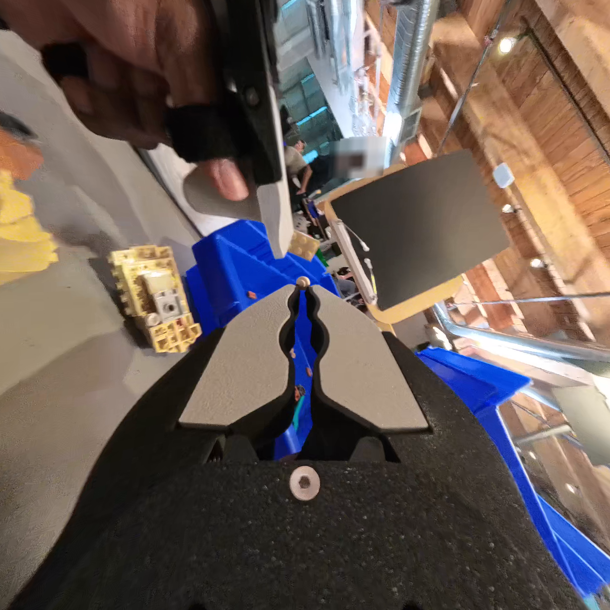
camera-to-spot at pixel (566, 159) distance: 105.6 inches
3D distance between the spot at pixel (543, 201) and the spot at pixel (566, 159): 16.4 inches
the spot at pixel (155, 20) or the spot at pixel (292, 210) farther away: The spot at pixel (292, 210)
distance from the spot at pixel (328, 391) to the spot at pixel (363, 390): 0.4 inches
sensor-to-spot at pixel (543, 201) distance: 113.2 inches
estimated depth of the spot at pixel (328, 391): 2.9 inches
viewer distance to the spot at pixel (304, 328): 18.6 inches
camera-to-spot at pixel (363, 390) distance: 2.9 inches
